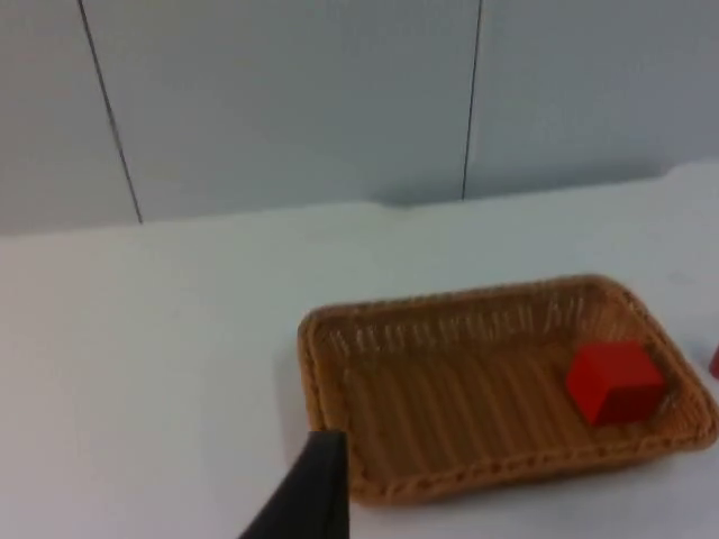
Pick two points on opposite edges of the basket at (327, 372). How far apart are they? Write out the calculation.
True span: about 30.3 cm
Edges: (308, 412), (690, 366)
Span in the image = sqrt((690 - 308)^2 + (412 - 366)^2) = 385 px
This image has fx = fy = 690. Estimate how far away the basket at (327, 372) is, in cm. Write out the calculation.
Depth = focal length * true span / span in the image = 690 * 30.3 / 385 = 54.3 cm
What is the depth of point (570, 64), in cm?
80.0
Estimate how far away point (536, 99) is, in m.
0.824
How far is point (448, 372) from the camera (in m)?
0.626
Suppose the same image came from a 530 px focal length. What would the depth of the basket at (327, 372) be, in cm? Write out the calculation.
Depth = focal length * true span / span in the image = 530 * 30.3 / 385 = 41.7 cm
